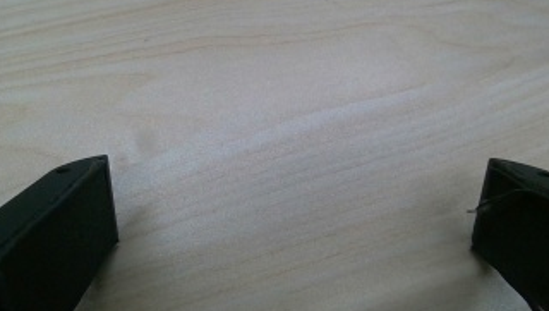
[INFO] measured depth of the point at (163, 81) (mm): 121
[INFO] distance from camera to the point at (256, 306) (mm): 94
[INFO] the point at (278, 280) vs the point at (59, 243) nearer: point at (59, 243)
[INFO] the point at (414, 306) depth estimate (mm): 95
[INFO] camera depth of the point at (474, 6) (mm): 138
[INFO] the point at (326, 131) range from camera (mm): 115
